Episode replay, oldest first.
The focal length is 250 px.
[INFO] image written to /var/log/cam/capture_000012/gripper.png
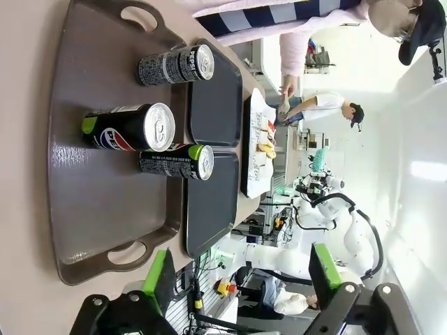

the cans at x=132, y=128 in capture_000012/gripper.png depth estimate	10.6 inches.
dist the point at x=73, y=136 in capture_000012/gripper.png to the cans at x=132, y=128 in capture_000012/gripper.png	4.1 inches.
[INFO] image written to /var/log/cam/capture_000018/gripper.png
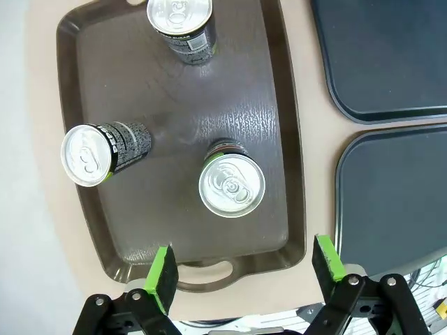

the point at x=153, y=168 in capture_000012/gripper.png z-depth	16.0 inches.
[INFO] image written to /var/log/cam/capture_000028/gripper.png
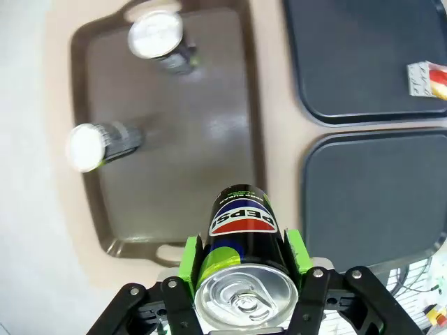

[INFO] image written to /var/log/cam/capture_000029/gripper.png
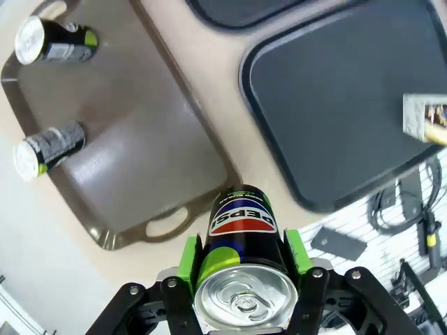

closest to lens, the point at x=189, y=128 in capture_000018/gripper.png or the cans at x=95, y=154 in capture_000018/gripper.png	The cans at x=95, y=154 in capture_000018/gripper.png.
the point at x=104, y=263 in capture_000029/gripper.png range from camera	16.4 inches.
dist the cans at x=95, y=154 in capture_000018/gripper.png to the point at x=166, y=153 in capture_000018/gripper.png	4.6 inches.
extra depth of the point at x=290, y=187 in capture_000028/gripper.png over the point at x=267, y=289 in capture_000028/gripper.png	9.7 inches.
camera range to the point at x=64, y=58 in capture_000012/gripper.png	10.5 inches.
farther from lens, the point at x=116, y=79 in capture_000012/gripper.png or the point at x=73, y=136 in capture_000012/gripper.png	The point at x=116, y=79 in capture_000012/gripper.png.
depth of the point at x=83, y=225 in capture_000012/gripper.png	12.8 inches.
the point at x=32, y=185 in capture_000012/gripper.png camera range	9.9 inches.
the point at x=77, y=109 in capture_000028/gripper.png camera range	13.1 inches.
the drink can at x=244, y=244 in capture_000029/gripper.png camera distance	4.8 inches.
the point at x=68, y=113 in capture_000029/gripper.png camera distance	12.3 inches.
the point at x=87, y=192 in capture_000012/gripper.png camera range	13.1 inches.
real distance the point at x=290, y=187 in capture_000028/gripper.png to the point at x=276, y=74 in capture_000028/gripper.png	6.4 inches.
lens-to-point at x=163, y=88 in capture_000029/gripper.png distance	12.4 inches.
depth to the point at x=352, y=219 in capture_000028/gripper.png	13.0 inches.
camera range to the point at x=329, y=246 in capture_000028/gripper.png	13.4 inches.
